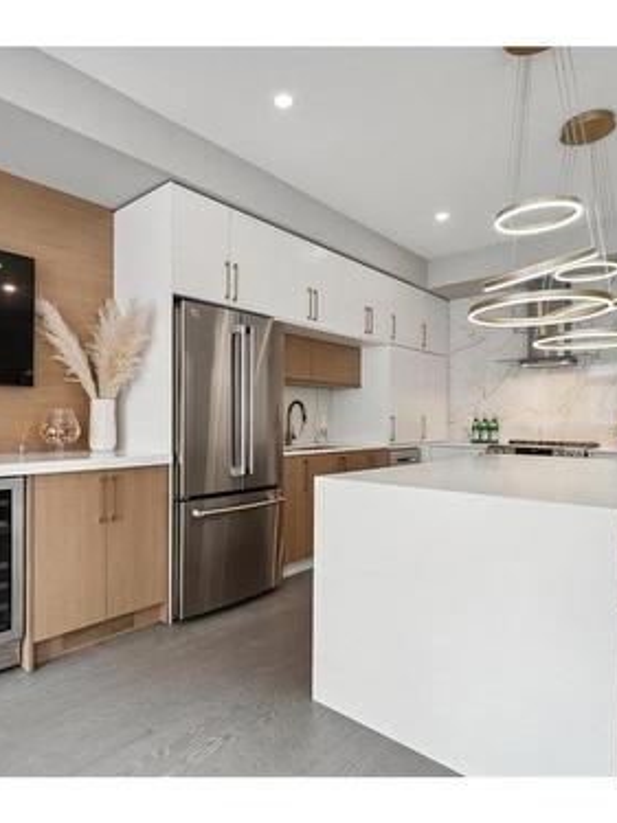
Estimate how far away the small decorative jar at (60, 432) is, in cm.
277.8
